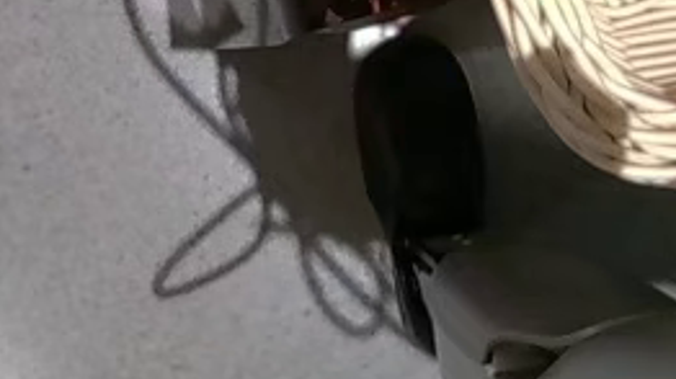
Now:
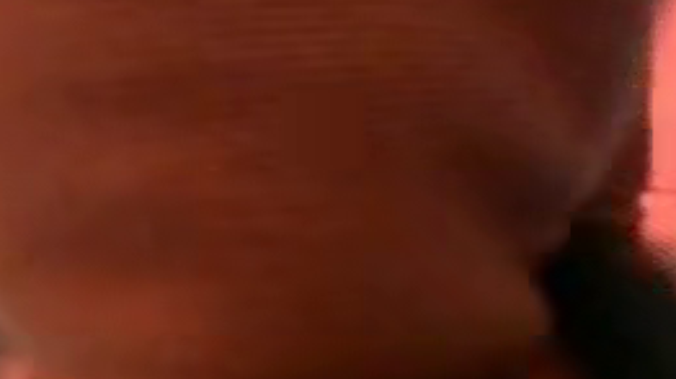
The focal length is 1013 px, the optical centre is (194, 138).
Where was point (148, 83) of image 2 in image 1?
out of view
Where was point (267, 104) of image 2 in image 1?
out of view
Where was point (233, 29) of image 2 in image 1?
out of view
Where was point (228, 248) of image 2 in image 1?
out of view
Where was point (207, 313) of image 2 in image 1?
out of view
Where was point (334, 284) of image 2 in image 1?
out of view
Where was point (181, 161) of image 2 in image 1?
out of view
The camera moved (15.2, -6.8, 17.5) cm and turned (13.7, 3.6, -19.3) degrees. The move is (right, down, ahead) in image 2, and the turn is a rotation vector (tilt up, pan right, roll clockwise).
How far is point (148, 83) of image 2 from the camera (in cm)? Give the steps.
In image 1: out of view, so can't triangulate
Depth by eye ~ 7.2 cm
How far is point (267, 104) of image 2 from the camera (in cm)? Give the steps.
In image 1: out of view, so can't triangulate
Depth by eye ~ 7.2 cm
